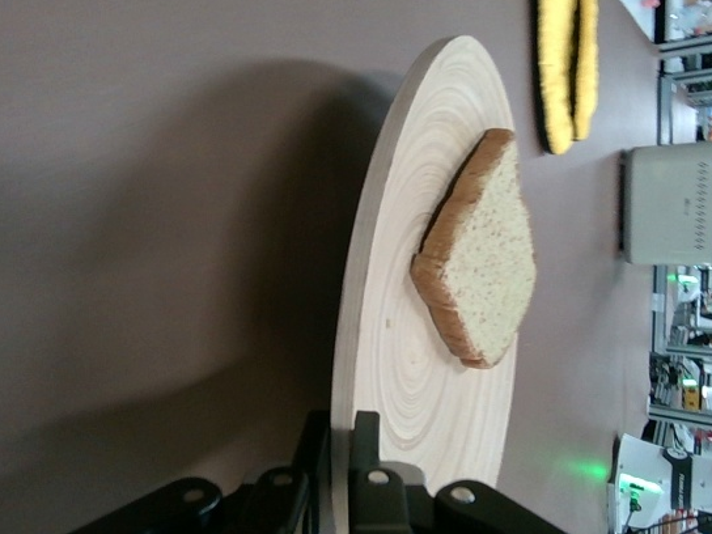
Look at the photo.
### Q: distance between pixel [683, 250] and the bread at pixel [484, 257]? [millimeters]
About 927 millimeters

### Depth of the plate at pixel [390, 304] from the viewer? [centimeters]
About 21.0 centimeters

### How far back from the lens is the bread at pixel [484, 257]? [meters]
About 0.269 meters

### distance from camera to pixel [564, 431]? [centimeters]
About 69.7 centimeters

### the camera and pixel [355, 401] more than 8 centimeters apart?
Yes

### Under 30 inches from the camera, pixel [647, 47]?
No

